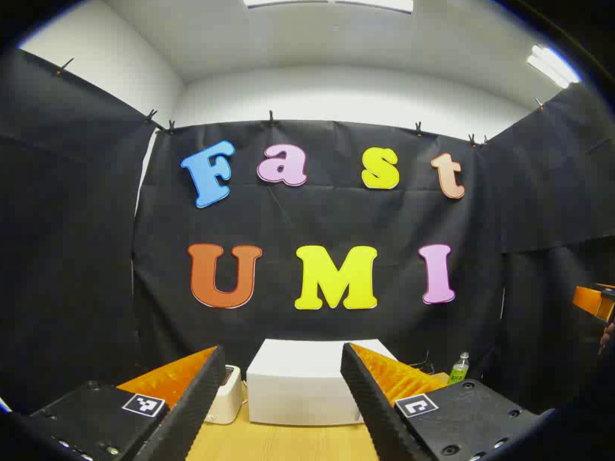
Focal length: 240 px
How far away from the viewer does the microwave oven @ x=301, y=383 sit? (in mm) about 449mm
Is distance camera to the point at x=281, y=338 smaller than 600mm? no
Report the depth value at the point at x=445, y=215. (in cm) about 100.9cm
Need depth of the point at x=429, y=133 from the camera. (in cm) about 111.7cm
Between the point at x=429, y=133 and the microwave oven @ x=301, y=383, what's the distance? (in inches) about 55.1in
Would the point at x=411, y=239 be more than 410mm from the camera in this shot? yes
